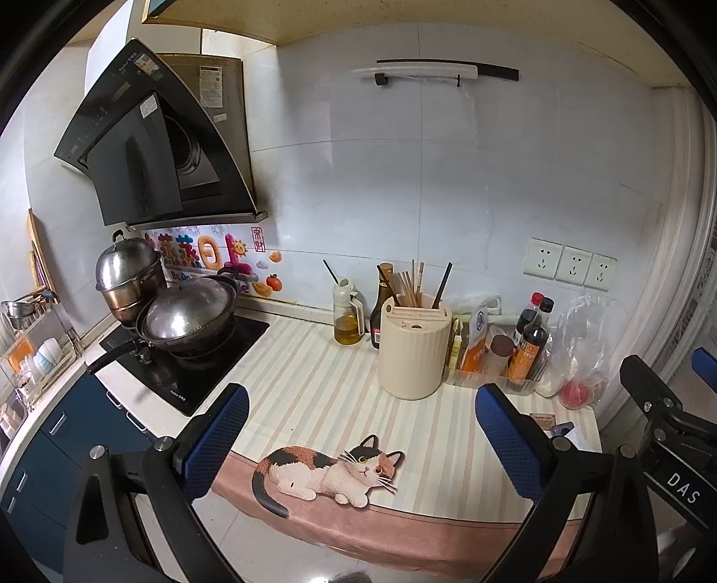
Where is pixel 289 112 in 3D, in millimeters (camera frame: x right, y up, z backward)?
(-164, 448, -512)

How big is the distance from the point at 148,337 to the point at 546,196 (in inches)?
38.94

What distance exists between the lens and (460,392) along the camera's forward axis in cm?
58.6

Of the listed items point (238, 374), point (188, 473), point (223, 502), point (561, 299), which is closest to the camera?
point (188, 473)

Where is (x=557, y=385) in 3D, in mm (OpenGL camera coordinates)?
(452, -185, -492)

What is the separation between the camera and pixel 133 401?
1.754 feet

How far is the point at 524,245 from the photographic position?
519 mm

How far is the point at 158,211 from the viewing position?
542 mm

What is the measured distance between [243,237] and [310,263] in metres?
0.235

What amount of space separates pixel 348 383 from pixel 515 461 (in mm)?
574

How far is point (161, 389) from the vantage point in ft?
1.897

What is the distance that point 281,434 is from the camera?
0.508 metres

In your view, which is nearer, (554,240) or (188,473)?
(188,473)

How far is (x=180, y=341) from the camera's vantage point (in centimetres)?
54.5

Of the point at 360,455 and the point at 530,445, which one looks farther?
the point at 360,455

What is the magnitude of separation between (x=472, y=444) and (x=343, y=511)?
0.282 meters

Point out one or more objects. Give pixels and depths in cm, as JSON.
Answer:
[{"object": "desk", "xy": [314, 381], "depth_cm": 63.2}]

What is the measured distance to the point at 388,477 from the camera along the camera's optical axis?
16.87 inches
